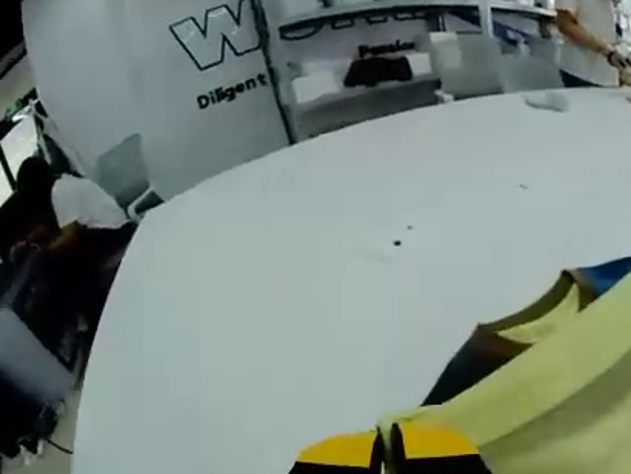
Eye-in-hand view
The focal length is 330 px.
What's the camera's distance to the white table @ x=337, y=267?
The depth is 380 mm.

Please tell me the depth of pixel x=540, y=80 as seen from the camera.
Depth: 1045 mm.

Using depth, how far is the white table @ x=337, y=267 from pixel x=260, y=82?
Estimated: 2288 mm.

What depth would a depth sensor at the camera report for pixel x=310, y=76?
Estimated at 1793 mm.

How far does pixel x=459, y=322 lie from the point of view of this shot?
About 261 mm.

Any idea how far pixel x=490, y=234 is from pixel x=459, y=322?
I'd say 141 mm.

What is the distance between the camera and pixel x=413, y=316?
284 mm, roughly.

